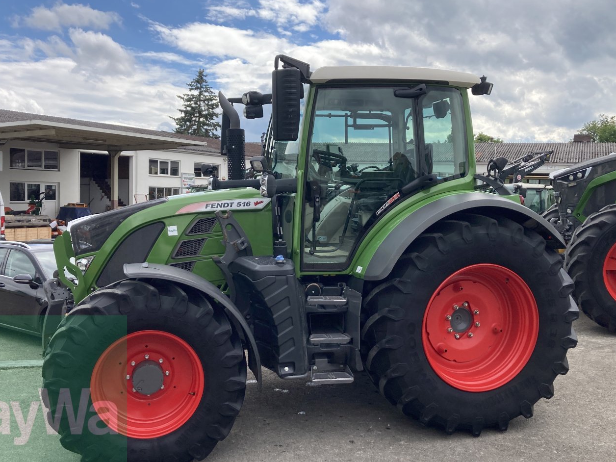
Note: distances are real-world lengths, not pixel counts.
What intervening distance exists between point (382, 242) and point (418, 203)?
1.55 feet

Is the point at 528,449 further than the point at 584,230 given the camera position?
No

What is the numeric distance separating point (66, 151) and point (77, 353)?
1089 inches

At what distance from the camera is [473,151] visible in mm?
5012

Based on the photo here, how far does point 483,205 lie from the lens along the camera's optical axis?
15.1 ft

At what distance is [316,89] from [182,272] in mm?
1633

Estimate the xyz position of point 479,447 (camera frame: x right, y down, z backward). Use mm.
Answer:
(1226, 1541, -4452)

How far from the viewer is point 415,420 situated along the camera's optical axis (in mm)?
4720

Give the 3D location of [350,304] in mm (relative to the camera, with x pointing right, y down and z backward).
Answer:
(307, 536, -4545)

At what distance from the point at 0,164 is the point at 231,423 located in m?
22.6

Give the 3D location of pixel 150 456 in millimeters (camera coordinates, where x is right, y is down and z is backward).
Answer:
(-1008, 1445, -3972)

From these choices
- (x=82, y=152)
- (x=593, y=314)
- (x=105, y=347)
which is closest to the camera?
(x=105, y=347)

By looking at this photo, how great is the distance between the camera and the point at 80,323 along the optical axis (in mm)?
3880

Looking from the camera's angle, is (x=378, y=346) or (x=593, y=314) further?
(x=593, y=314)

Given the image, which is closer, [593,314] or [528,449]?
[528,449]

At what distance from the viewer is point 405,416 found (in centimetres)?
505

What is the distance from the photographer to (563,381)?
5.97 m

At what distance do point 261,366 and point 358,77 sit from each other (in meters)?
2.23

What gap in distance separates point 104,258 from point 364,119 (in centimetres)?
218

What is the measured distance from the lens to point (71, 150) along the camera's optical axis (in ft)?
97.0

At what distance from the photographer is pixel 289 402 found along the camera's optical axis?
543 centimetres

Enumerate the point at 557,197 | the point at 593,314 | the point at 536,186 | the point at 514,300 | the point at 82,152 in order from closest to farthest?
1. the point at 514,300
2. the point at 593,314
3. the point at 557,197
4. the point at 536,186
5. the point at 82,152

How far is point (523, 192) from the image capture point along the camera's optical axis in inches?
762
